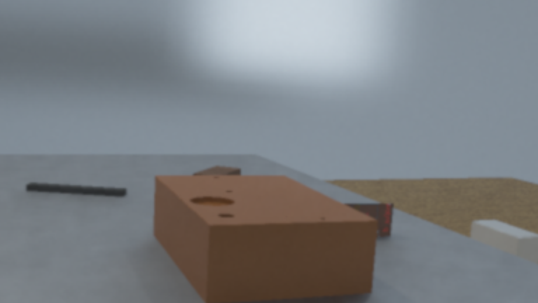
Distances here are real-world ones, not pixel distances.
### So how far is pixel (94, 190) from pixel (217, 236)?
Approx. 0.425 meters.

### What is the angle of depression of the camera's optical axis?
Approx. 7°.

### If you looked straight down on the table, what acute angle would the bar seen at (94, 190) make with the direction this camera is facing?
Approx. 88°.

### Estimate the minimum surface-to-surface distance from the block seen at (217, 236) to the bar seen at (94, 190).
Approx. 0.193 meters.

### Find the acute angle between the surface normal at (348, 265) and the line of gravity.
Approx. 90°.

